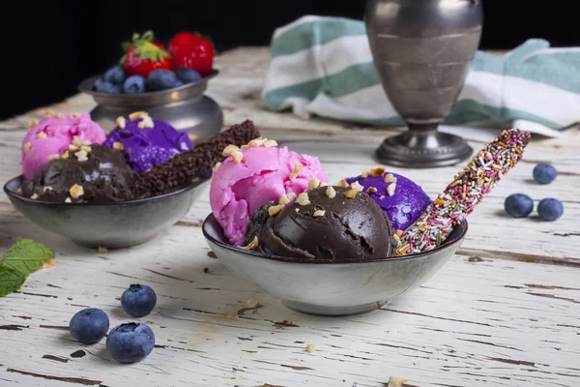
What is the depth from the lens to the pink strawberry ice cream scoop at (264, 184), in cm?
68.9
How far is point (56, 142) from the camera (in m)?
0.784
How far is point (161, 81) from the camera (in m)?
0.918
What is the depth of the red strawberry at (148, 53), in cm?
94.9
